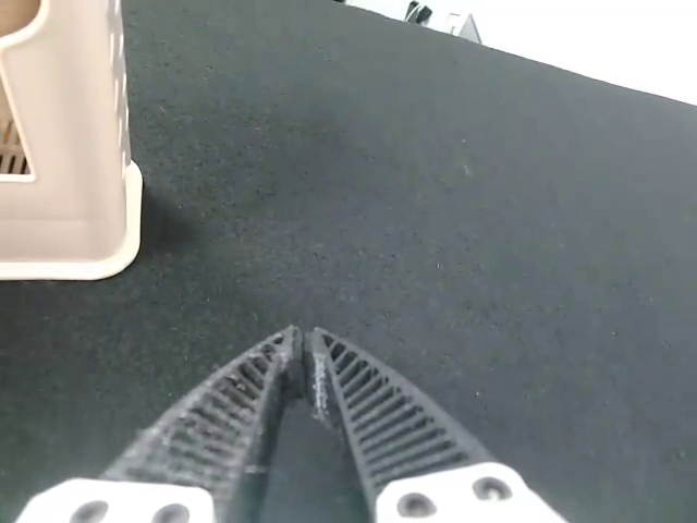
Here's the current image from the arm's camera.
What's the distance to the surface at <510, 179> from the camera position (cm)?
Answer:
Estimated at 30.4 cm.
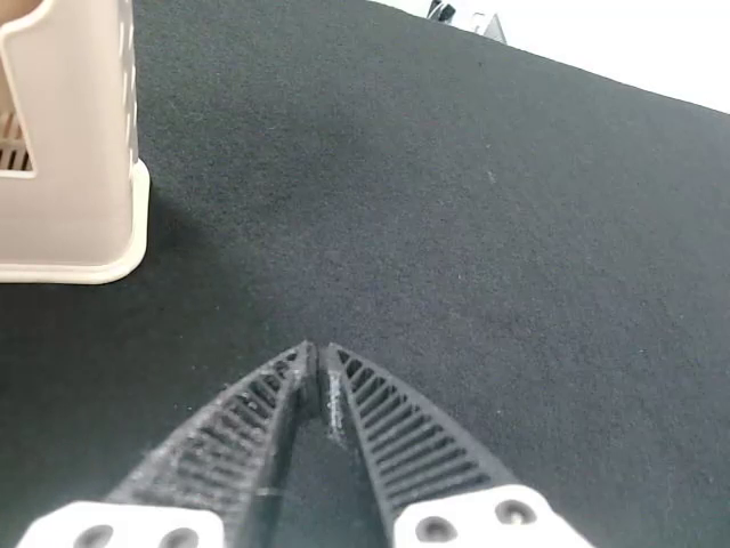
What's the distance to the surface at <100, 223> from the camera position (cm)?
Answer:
Estimated at 17.4 cm.
